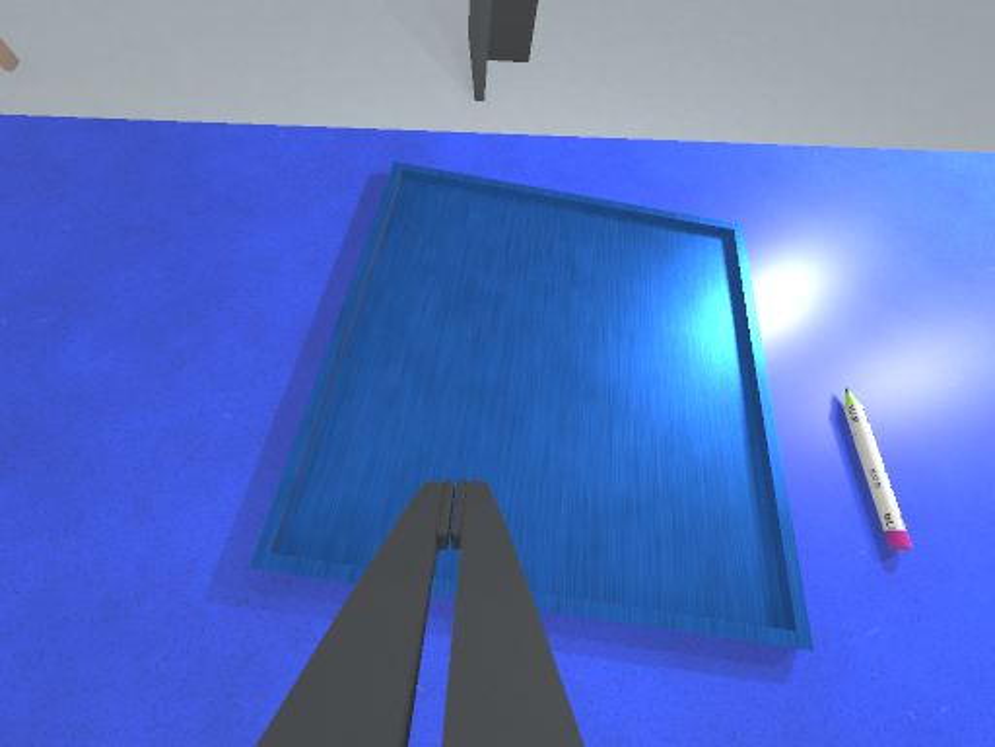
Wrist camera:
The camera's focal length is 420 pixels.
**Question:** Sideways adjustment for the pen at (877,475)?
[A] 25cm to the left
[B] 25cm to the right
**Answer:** [B] 25cm to the right

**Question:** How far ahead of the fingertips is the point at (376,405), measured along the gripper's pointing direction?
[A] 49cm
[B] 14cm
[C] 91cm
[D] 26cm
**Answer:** [B] 14cm

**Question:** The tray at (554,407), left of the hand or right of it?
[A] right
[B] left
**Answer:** [A] right

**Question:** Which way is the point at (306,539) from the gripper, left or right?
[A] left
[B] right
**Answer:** [A] left

